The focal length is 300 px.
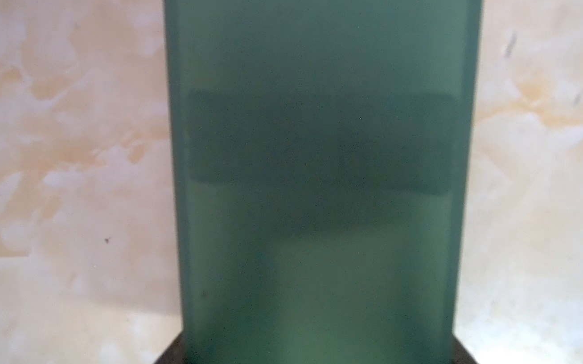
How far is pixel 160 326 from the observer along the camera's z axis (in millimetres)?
113

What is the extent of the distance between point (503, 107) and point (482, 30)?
0.070 feet

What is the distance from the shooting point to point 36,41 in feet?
0.337

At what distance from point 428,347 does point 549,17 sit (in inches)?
3.51

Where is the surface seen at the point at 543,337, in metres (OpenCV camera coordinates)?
(0.081, 0.047, 0.092)

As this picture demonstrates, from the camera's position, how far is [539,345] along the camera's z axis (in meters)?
0.092

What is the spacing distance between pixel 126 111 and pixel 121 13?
2.8 centimetres

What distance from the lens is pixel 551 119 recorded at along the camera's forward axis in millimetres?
81

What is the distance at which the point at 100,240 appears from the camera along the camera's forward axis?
11.1cm

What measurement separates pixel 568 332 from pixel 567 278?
1.7cm

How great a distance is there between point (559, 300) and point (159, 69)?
0.143m

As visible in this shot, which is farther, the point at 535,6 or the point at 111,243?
the point at 111,243

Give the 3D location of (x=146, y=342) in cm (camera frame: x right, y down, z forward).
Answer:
(-5.2, 5.5, 11.5)

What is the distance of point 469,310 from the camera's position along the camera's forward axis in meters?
0.094

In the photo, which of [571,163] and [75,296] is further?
[75,296]

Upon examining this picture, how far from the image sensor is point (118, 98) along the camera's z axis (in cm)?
10.1

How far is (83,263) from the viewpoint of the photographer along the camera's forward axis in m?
0.114

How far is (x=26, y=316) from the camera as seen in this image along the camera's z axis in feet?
0.399

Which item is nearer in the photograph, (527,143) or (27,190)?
(527,143)

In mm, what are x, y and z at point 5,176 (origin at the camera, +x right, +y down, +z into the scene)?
(-100, -2, 113)

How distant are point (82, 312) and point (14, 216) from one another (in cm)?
4.0
